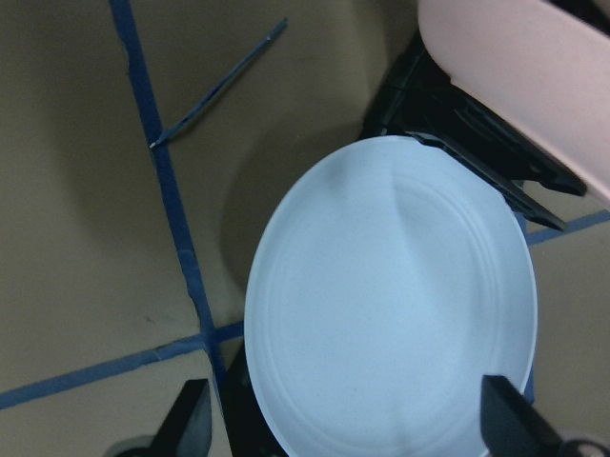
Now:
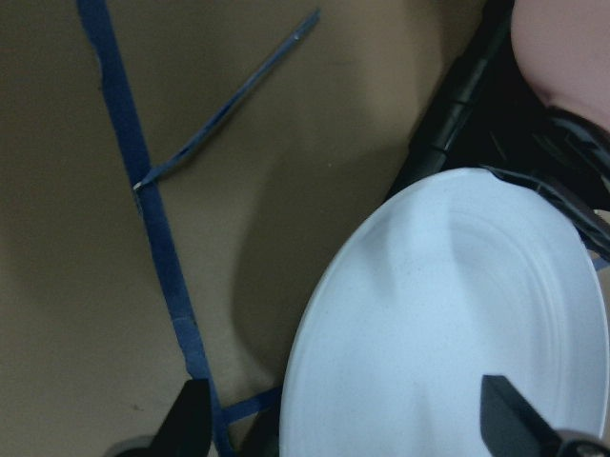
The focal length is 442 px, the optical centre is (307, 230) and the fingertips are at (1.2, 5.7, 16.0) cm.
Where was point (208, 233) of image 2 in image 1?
[205, 185]
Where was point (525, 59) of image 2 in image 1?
[429, 49]
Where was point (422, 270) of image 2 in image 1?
[370, 219]
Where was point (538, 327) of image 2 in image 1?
[476, 278]
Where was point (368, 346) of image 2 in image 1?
[319, 271]
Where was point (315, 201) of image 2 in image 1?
[287, 164]
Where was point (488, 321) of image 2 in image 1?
[429, 266]
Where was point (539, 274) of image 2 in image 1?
[476, 232]
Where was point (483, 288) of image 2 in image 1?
[424, 238]
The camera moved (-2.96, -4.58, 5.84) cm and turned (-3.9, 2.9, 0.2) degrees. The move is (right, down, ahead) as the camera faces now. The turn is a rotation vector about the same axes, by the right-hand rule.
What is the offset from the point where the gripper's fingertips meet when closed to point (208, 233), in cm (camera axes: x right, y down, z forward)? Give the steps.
Match in image 1: (205, 185)
Lens distortion: small
Without the rotation = (205, 185) rotated by (3.9, -2.9, -0.2) degrees = (180, 154)
Shift in y = 154 - 233 = -79 px
Pixels from centre = 154 - 230 = -76 px
Depth = (focal length · move down - pixels from centre · move ahead) / shift = (442 · (-4.58) - (-76) · 5.84) / (-79) = (-2024.36 - (-443.84)) / (-79) = -1580.52 / (-79) = 20.0 cm
Right of the camera = (x - centre x) · depth / focal length = (208 - 307) · 20.0 / 442 = -4.5 cm
Down from the camera = (y - centre y) · depth / focal length = (233 - 230) · 20.0 / 442 = 0.1 cm
From the fingertips = (right, down, depth) - fingertips = (-4.5, 0.1, 20.0) - (1.2, 5.7, 16.0) = (-5.7, -5.6, 4.0) cm
Between the fingers? no
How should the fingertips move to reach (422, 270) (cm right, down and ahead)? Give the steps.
Match in image 1: (370, 219)
Lens distortion: small
Without the rotation = (370, 219) rotated by (3.9, -2.9, -0.2) degrees = (347, 189)
Shift in y = 189 - 270 = -81 px
Pixels from centre = 189 - 230 = -41 px
Depth = (focal length · move down - pixels from centre · move ahead) / shift = (442 · (-4.58) - (-41) · 5.84) / (-81) = (-2024.36 - (-239.44)) / (-81) = -1784.92 / (-81) = 22.0 cm
Right of the camera = (x - centre x) · depth / focal length = (422 - 307) · 22.0 / 442 = 5.7 cm
Down from the camera = (y - centre y) · depth / focal length = (270 - 230) · 22.0 / 442 = 2.0 cm
From the fingertips = (right, down, depth) - fingertips = (5.7, 2.0, 22.0) - (1.2, 5.7, 16.0) = (4.5, -3.7, 6.0) cm
Between the fingers? no
